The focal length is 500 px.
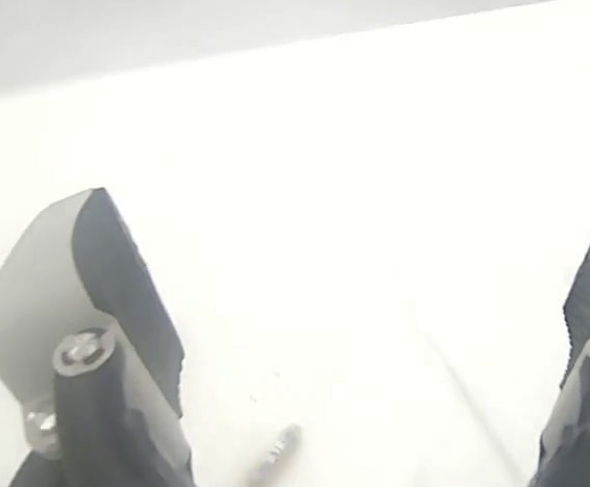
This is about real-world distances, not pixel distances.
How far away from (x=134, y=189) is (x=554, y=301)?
1.223 feet

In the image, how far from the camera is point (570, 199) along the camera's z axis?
0.460 m

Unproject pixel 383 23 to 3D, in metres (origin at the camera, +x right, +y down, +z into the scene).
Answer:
(0.299, -0.756, 1.649)

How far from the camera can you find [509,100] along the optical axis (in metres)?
0.529

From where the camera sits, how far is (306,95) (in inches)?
20.29

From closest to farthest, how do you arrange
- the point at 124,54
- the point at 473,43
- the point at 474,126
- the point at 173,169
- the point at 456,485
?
the point at 456,485 → the point at 173,169 → the point at 474,126 → the point at 473,43 → the point at 124,54

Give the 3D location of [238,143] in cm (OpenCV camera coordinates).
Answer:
(-5.3, -9.5, 47.7)

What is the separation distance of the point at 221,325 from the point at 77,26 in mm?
1550

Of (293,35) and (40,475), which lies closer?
(40,475)

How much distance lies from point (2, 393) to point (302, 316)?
209 mm

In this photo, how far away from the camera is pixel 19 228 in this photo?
0.420 m

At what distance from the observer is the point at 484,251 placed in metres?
0.426

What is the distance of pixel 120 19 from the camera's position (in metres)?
1.623

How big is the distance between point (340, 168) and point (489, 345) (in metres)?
0.207

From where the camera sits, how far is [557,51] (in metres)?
0.579

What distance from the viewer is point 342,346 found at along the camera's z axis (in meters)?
0.382

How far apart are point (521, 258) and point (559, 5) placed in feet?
1.422

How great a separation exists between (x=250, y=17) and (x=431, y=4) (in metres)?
0.657

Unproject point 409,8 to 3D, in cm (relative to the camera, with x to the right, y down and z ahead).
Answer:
(40.5, -84.3, 170.8)

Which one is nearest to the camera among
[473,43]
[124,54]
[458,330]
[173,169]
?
[458,330]

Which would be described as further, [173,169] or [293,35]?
[293,35]

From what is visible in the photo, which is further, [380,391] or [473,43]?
[473,43]

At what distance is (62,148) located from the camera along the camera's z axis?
463mm
